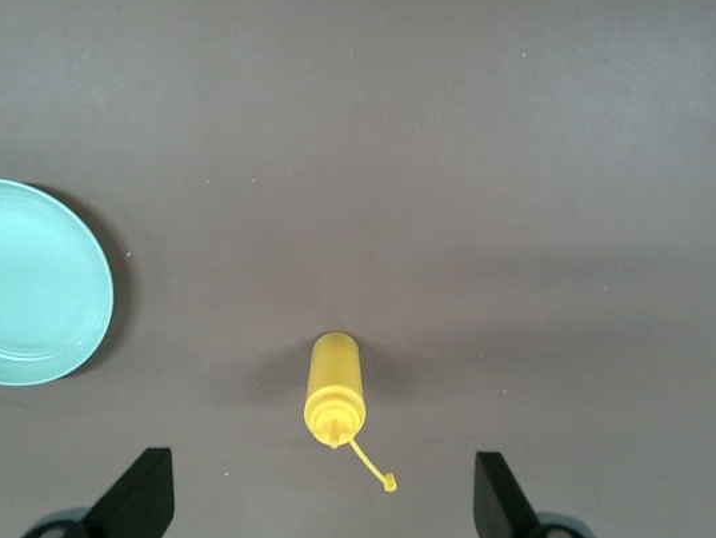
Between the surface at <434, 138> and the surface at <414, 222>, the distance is 8 cm.
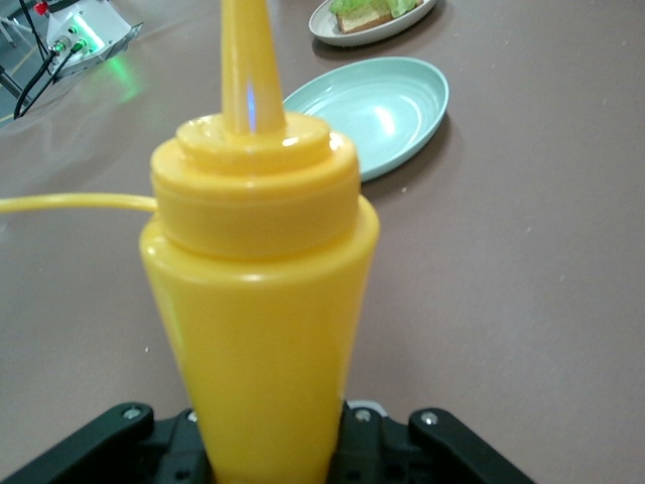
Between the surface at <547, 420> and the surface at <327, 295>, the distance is 19 cm.
